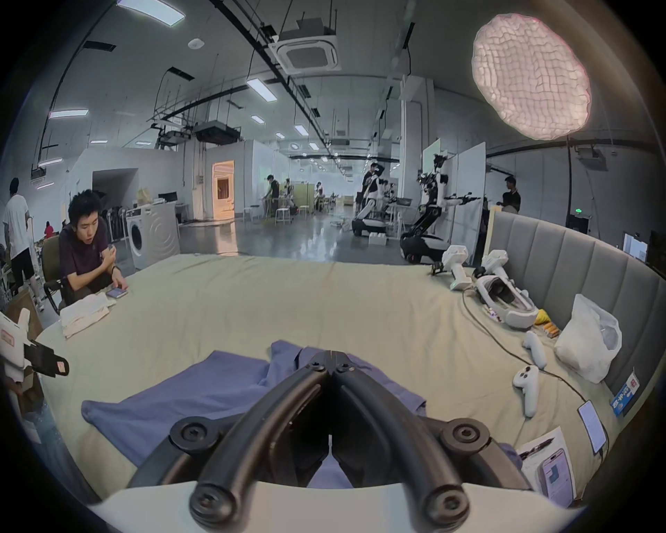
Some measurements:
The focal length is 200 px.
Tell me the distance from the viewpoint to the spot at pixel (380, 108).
About 5381 mm

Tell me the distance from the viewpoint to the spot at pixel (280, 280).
About 764 mm

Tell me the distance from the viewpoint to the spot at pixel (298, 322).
About 508 mm

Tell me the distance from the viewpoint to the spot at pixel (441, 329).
About 483 mm

